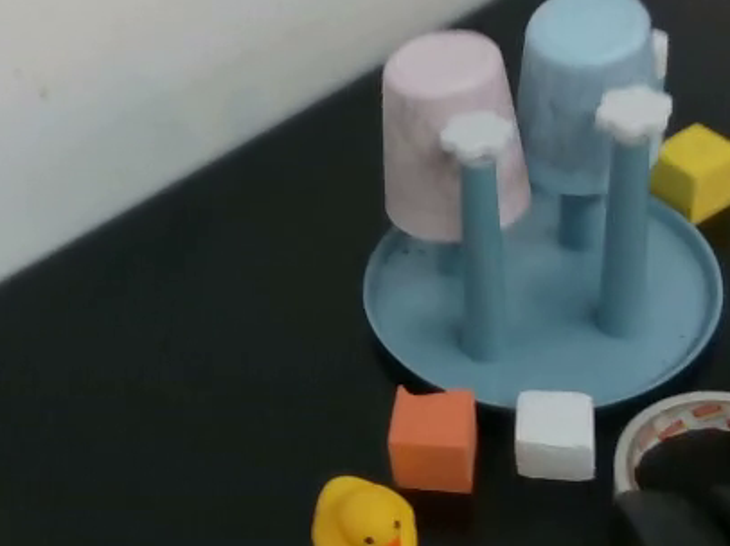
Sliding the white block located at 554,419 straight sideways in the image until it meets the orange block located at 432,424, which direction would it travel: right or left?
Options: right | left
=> left
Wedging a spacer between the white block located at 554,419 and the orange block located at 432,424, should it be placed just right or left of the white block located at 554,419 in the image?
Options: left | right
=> left
